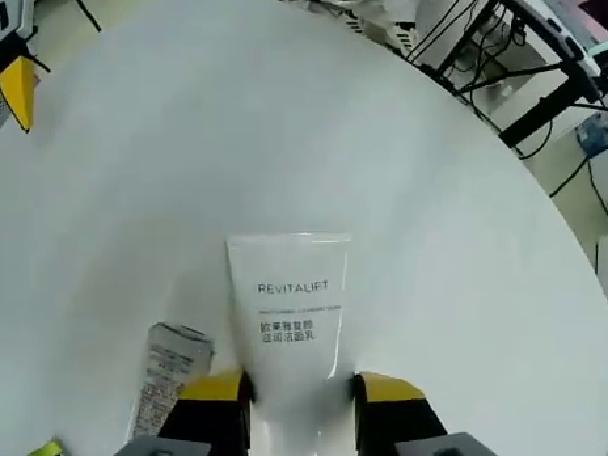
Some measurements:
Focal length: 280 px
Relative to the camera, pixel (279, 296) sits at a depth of 5.3 inches.
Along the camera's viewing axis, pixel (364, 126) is 7.0 inches out.
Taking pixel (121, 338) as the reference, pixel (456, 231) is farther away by 2.3 inches.
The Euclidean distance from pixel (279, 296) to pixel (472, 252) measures 5.3 inches.
